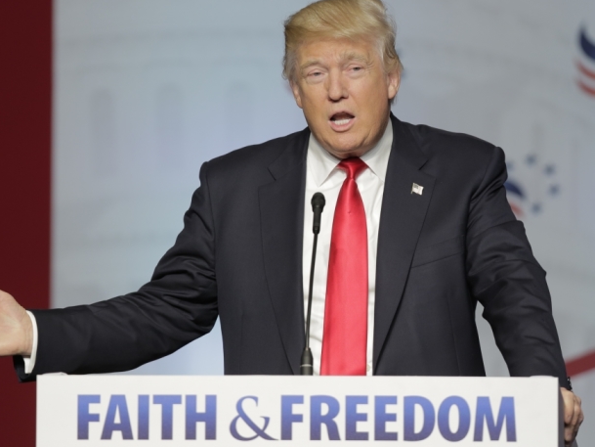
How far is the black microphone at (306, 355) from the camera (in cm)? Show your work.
Edges: (318, 191), (306, 375)
Physical size across the view ≈ 27.9 cm
Size in the image = √((318 - 306)² + (375 - 191)²) = 184 px
Focal length ≈ 9250 px
Distance = focal length × physical size / size in the image = 9250 × 27.9 / 184 = 1402.6 cm
